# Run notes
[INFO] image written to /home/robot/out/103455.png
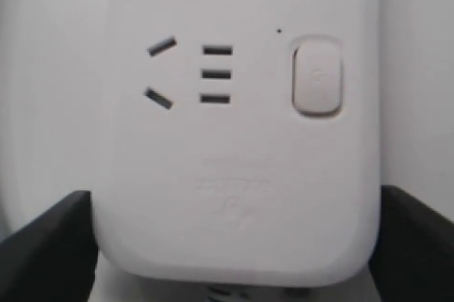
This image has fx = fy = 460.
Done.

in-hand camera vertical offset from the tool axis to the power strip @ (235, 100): 36 mm up
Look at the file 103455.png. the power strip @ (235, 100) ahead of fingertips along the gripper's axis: 6 mm
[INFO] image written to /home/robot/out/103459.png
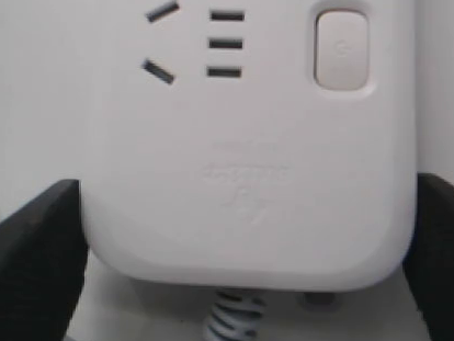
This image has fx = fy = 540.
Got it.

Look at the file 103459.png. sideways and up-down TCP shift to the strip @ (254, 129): 1 mm right and 26 mm up
